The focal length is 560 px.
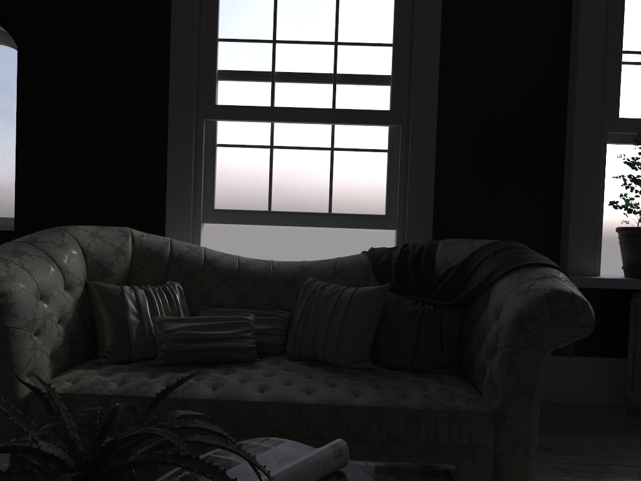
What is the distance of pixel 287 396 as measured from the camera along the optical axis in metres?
2.38

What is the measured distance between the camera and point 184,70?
12.5ft

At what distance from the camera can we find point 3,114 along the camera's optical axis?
431 cm

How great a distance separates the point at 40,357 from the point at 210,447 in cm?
88

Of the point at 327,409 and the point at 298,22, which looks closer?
the point at 327,409

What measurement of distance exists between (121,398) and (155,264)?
1044mm

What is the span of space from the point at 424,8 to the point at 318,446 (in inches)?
116

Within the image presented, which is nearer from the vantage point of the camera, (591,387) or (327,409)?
(327,409)

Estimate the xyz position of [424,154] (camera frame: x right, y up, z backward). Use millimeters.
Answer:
(712, 664, -3793)

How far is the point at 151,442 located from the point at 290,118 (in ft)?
7.65

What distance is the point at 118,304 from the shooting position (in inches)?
114

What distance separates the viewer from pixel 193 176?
3.84 meters

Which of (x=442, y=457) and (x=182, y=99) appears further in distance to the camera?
(x=182, y=99)

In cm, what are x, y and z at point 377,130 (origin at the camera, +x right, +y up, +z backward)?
(40, 85, -390)

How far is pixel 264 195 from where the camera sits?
393 cm

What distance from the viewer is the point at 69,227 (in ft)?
10.1

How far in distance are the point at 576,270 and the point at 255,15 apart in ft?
9.25

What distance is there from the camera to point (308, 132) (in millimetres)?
3910

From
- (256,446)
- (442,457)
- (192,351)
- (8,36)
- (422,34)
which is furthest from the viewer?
(8,36)

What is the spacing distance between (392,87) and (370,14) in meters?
0.52

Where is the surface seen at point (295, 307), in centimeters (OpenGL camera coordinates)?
(-15, -33, -326)

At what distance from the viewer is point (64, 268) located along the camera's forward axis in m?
2.81

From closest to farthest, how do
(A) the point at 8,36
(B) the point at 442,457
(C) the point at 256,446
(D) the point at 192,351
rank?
(C) the point at 256,446 → (B) the point at 442,457 → (D) the point at 192,351 → (A) the point at 8,36
